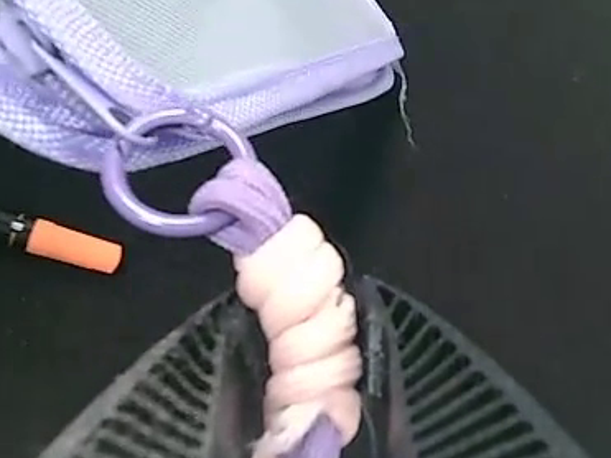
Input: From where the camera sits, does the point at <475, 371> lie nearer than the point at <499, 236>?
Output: Yes
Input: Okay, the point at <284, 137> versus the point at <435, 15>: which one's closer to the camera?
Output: The point at <284, 137>
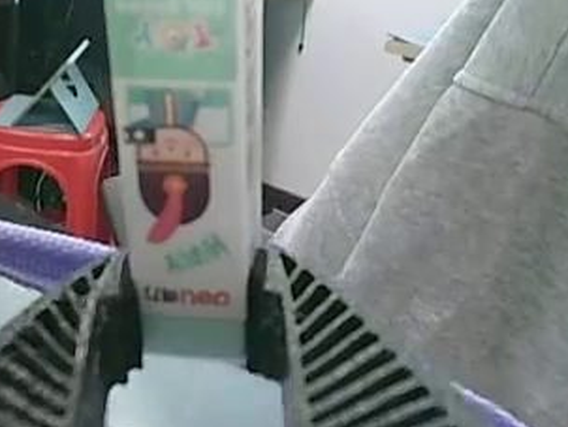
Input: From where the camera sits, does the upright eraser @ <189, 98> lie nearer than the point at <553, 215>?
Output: Yes
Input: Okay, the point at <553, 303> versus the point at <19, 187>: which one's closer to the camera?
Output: The point at <553, 303>
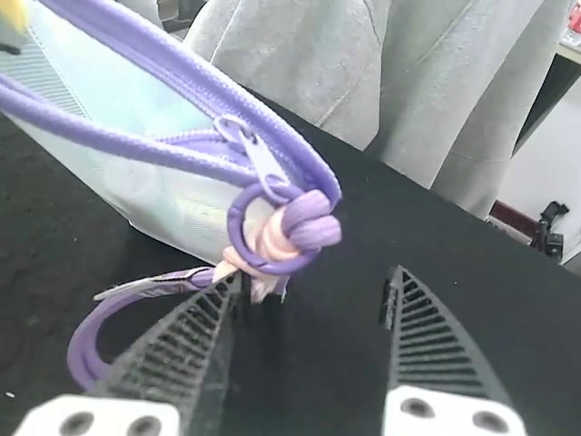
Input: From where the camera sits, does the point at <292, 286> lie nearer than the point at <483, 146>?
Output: Yes
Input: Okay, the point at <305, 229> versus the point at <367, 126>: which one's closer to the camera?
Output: The point at <305, 229>
